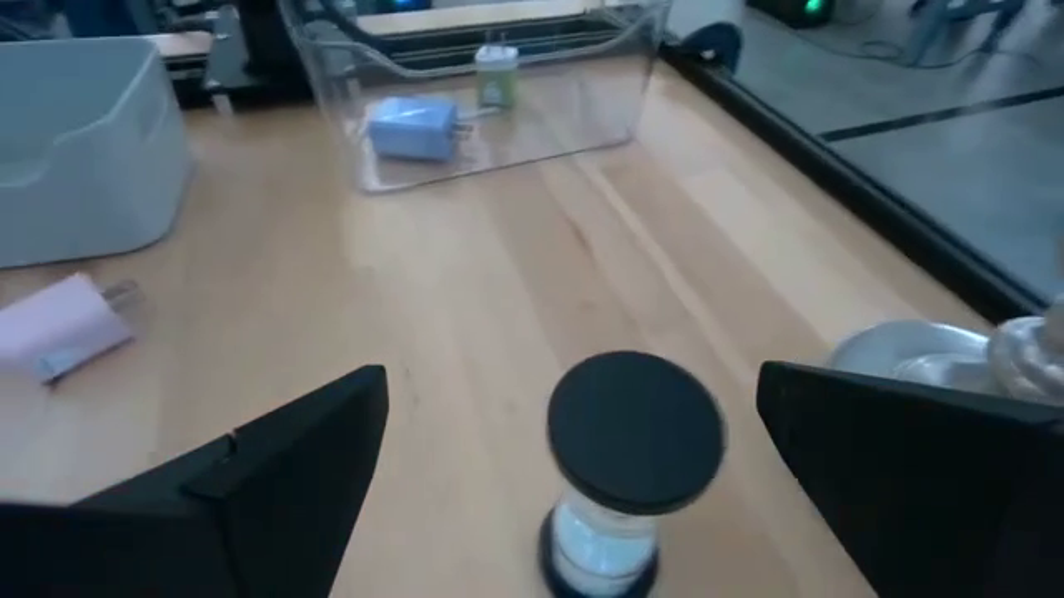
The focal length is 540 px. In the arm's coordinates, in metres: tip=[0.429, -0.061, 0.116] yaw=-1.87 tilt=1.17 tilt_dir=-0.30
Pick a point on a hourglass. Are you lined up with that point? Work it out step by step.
Hourglass: at (634, 449)
Spot straight below the gripper: (572, 469)
Error right in the picture ~ 0.015 m
Error up in the picture ~ 0.005 m
Picture right, in the arm's axes = (cos(yaw), sin(yaw)) = (cos(-1.87), sin(-1.87)) = (-0.295, -0.956)
Picture up, in the arm's axes = (-sin(yaw), cos(yaw)) = (0.956, -0.295)
Move = error right * picture right + error up * picture up = 0.015 * (-0.295, -0.956) + 0.005 * (0.956, -0.295) = (0.000, -0.016) m
Goal = tip + move = (0.429, -0.061) + (0.000, -0.016) = (0.429, -0.077) m
Distance to move = sqrt(0.000**2 + (-0.016)**2) = 0.016 m
Lined up (within 0.02 m)? 0.016 < 0.02, so yes
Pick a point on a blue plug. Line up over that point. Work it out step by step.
Blue plug: at (409, 123)
Spot straight below the gripper: (572, 469)
Error right in the picture ~ -0.093 m
Error up in the picture ~ 0.284 m
Picture right, in the arm's axes = (cos(yaw), sin(yaw)) = (cos(-1.87), sin(-1.87)) = (-0.295, -0.956)
Picture up, in the arm's axes = (-sin(yaw), cos(yaw)) = (0.956, -0.295)
Move = error right * picture right + error up * picture up = -0.093 * (-0.295, -0.956) + 0.284 * (0.956, -0.295) = (0.299, 0.005) m
Goal = tip + move = (0.429, -0.061) + (0.299, 0.005) = (0.728, -0.056) m
Distance to move = sqrt(0.299**2 + 0.005**2) = 0.299 m
Already lined up (within 0.02 m)? 0.299 >= 0.02, so no
